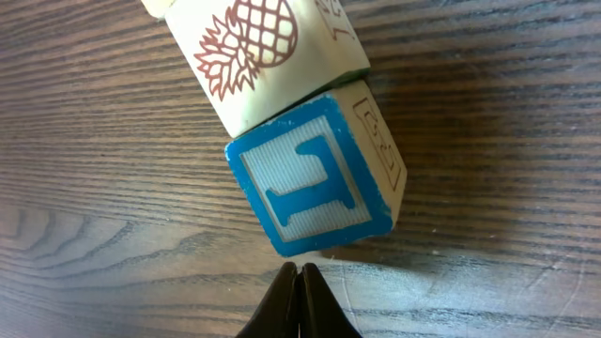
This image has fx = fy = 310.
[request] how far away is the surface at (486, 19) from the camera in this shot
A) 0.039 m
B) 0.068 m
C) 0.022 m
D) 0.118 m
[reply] B)
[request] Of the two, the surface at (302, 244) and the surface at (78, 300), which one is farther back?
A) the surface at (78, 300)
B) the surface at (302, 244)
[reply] A)
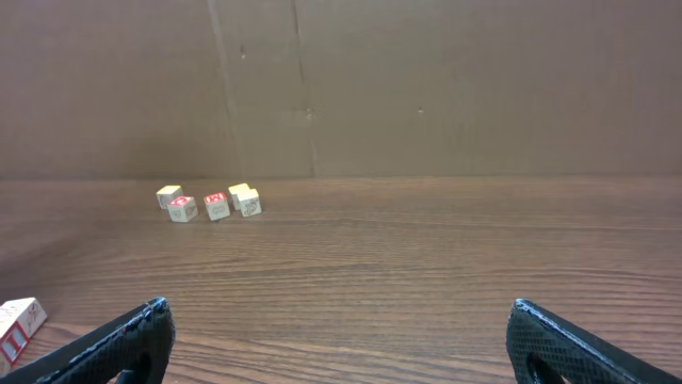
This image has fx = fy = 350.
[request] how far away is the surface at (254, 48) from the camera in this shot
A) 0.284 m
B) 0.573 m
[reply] B)
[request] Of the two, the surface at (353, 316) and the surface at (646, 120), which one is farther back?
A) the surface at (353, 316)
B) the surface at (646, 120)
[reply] B)
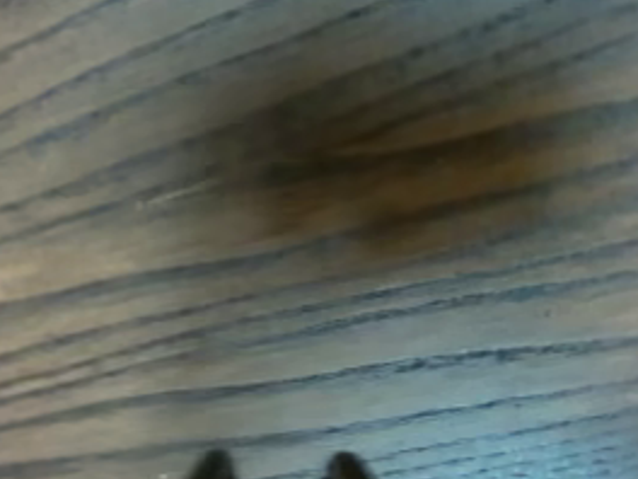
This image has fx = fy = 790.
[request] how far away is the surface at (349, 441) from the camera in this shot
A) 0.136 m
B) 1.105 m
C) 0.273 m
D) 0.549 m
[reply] A)
